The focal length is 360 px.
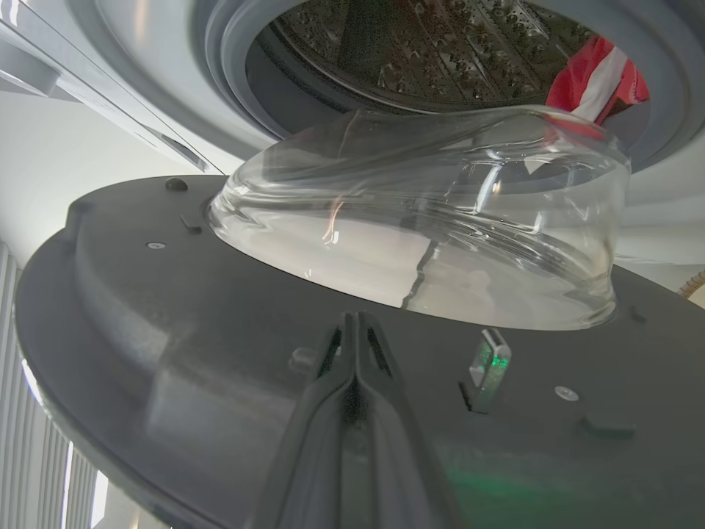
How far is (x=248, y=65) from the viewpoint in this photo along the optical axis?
24.5cm

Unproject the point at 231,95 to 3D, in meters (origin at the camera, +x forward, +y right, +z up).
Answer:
(0.276, -0.094, 0.131)

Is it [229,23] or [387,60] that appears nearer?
[229,23]

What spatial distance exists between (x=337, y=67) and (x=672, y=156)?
0.980ft

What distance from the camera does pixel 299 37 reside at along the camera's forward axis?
1.095ft

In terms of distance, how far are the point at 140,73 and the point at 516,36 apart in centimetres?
41.3

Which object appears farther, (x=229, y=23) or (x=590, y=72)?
(x=590, y=72)

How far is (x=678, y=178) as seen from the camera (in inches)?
10.93

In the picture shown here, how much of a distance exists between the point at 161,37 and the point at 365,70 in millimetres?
239

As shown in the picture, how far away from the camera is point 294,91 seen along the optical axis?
0.336 metres

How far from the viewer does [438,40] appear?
460 mm

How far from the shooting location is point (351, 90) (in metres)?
0.379

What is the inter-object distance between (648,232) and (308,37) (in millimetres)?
416

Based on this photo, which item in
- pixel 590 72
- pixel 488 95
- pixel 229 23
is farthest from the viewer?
pixel 488 95

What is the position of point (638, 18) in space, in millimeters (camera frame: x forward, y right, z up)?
(134, 109, 94)

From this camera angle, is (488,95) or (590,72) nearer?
(590,72)

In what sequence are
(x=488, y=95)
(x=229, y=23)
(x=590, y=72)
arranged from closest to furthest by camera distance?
(x=229, y=23), (x=590, y=72), (x=488, y=95)

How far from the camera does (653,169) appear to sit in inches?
10.93

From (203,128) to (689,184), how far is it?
1.390 feet

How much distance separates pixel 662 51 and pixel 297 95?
0.274m

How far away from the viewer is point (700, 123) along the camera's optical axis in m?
0.198

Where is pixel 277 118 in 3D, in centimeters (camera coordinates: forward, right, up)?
(32.1, -6.7, 13.1)

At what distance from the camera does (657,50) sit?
147 mm
